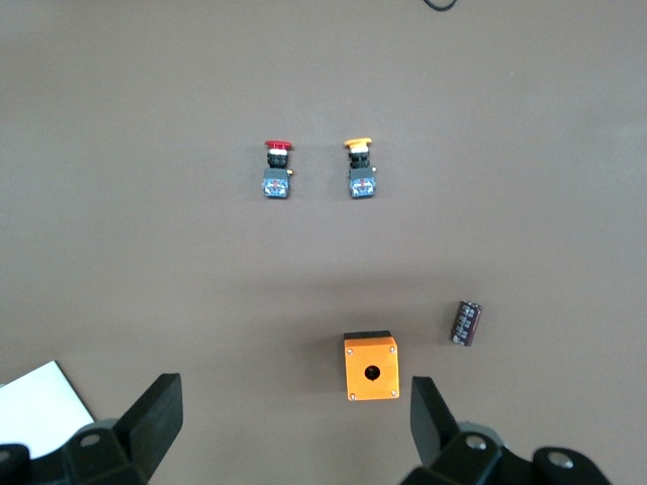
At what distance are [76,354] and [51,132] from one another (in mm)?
340

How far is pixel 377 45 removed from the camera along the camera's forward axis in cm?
55.5

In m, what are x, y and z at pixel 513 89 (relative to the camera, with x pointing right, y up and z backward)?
(0.269, 0.223, -0.558)

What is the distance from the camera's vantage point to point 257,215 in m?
0.582

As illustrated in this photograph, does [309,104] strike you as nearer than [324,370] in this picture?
Yes

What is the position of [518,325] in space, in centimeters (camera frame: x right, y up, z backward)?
(29.2, -12.5, -59.2)

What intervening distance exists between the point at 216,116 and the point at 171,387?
50.2 cm

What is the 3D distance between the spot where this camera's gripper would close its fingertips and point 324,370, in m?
0.460

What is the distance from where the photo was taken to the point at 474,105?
0.561m

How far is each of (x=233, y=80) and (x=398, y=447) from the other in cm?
61.4

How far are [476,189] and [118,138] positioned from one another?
53.3 centimetres

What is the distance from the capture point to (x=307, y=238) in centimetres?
58.4

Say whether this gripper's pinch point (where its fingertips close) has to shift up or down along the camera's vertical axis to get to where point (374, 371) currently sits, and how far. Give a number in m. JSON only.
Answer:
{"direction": "down", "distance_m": 0.119}

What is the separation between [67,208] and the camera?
1.921 feet

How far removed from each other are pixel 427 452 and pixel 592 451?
670mm

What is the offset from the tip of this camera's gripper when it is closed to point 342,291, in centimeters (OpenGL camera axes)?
(3.5, -1.2, -42.7)

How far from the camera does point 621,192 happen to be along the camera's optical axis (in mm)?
570

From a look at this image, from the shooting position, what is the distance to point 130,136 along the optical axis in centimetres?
57.4

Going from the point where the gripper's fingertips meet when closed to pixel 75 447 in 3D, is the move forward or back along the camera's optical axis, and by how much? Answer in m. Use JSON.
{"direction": "back", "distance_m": 0.059}

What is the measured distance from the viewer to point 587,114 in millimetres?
560

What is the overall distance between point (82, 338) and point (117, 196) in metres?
0.231

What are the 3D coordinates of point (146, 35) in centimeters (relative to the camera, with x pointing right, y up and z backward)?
(-26.0, 30.0, -55.9)

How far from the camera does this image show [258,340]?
60.1 centimetres
